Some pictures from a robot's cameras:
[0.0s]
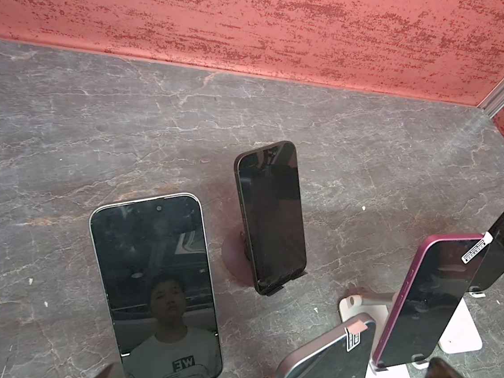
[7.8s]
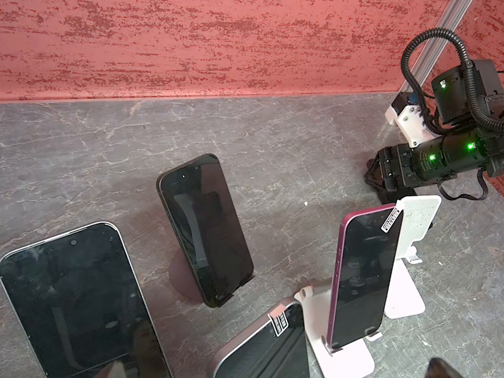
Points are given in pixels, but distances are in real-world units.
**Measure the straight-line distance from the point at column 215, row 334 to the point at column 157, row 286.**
Around 88 mm

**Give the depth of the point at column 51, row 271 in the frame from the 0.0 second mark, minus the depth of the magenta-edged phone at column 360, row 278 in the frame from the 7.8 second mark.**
47 mm

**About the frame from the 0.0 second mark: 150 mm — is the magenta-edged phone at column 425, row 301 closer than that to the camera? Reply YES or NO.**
NO

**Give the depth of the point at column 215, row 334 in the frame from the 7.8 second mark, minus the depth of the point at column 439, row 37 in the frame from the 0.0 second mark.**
-258 mm

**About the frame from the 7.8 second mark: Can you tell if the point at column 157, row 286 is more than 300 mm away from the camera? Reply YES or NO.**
YES

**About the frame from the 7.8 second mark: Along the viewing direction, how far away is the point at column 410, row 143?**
Around 459 mm

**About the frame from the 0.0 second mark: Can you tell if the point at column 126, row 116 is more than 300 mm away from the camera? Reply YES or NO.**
YES

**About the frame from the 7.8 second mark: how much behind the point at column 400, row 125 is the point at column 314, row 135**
Around 136 mm

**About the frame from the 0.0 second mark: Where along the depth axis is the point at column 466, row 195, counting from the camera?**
Around 526 mm

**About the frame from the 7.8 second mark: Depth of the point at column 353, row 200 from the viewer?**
Around 511 mm

